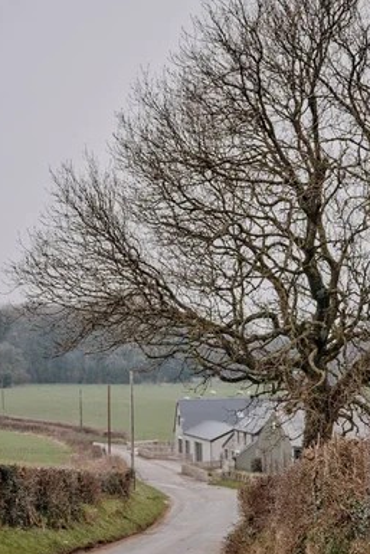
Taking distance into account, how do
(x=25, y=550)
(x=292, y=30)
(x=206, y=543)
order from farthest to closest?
1. (x=206, y=543)
2. (x=25, y=550)
3. (x=292, y=30)

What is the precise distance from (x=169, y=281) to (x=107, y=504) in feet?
71.1

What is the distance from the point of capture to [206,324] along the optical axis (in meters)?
19.5

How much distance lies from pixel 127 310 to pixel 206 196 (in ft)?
9.08

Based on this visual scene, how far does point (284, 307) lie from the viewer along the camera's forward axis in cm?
1882

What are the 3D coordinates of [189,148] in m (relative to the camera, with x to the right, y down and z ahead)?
(0.09, -2.52, 19.65)

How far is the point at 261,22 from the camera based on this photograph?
746 inches

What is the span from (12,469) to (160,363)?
32.6ft

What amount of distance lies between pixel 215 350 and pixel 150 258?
2330 mm

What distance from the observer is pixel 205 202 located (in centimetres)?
1968

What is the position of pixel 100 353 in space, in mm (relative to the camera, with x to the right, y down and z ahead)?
(-1809, 1625, 21041)

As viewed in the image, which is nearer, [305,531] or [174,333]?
[305,531]

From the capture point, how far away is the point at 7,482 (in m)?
28.5

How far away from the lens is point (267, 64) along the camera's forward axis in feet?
61.6

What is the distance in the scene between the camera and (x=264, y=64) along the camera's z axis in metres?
18.9

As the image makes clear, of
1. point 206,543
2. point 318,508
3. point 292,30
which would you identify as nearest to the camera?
point 318,508

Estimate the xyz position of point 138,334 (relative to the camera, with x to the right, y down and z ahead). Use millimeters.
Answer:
(-939, 1175, 20153)

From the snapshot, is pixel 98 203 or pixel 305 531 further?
pixel 98 203

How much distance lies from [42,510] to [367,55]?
1834 centimetres

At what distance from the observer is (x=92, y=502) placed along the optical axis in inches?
1477

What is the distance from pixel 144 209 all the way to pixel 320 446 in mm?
6643

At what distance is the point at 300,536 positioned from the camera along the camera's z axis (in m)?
14.5

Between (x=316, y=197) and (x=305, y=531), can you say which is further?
(x=316, y=197)
